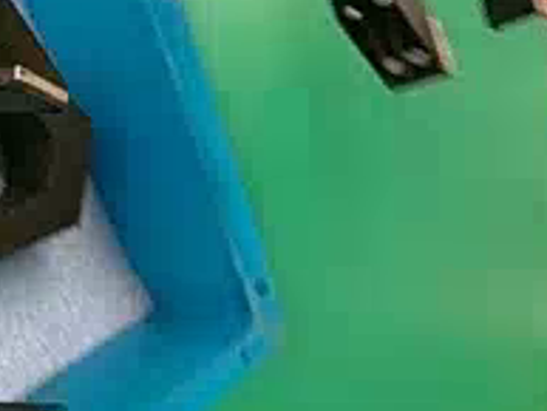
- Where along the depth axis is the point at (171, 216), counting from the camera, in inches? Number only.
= 12.8
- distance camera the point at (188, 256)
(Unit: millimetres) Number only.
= 331
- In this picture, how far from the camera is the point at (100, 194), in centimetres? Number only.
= 35.2
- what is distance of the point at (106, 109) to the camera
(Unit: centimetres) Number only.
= 31.9
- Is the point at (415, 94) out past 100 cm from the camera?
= No
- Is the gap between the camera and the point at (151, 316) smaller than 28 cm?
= No
